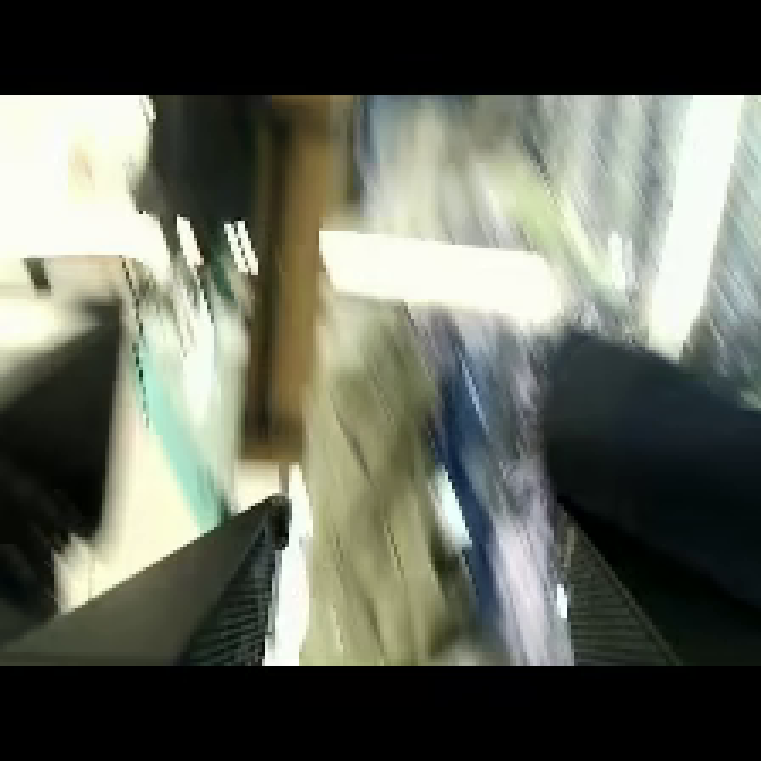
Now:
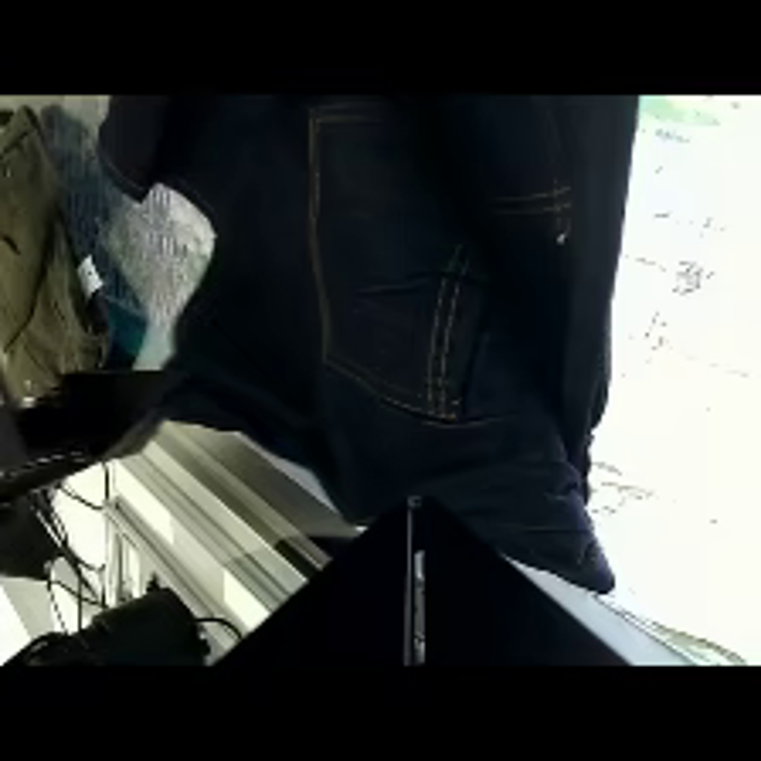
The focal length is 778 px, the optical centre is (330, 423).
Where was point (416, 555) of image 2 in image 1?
on the gripper
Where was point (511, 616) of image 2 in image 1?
on the gripper
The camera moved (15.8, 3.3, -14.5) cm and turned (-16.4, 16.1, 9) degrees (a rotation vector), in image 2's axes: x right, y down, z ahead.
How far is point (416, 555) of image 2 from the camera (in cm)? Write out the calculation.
Match in image 1: it moves with the camera, so can't triangulate
Estimated depth ≈ 14.2 cm
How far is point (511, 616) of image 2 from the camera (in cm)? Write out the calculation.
Match in image 1: it moves with the camera, so can't triangulate
Estimated depth ≈ 11.0 cm
